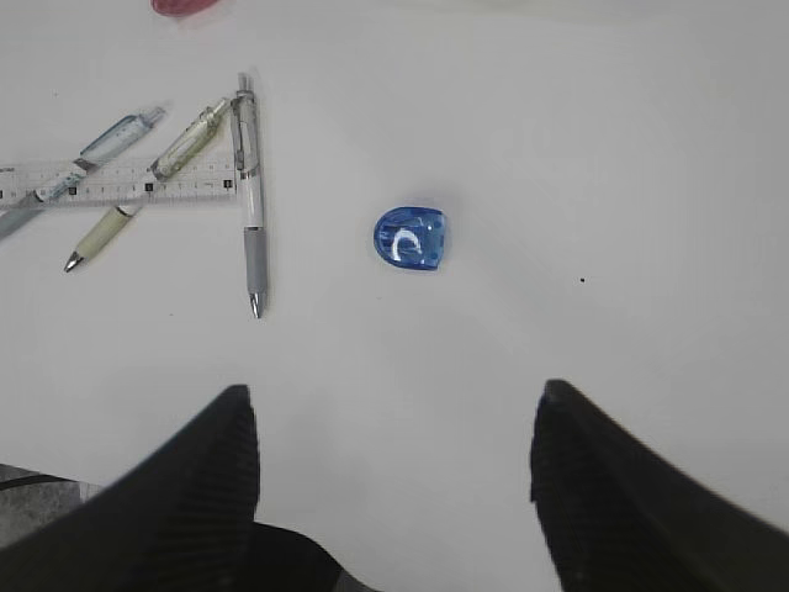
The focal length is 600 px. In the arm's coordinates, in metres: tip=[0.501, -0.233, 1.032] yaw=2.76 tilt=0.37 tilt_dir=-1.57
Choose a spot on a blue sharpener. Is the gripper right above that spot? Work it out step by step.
Blue sharpener: at (412, 239)
Going straight down, the gripper lands at: (441, 280)
Gap right in the picture ≈ -0.016 m
Gap up in the picture ≈ 0.025 m
Picture right, in the arm's axes = (cos(yaw), sin(yaw)) = (cos(2.76), sin(2.76)) = (-0.928, 0.372)
Picture up, in the arm's axes = (-sin(yaw), cos(yaw)) = (-0.372, -0.928)
Move = gap right × picture right + gap up × picture up = -0.016 × (-0.928, 0.372) + 0.025 × (-0.372, -0.928) = (0.006, -0.029) m
New position = tip + move = (0.501, -0.233) + (0.006, -0.029) = (0.507, -0.262) m
Distance to move = √(0.006² + (-0.029)²) = 0.030 m
Lined up (within 0.02 m)? 0.030 ≥ 0.02, so no
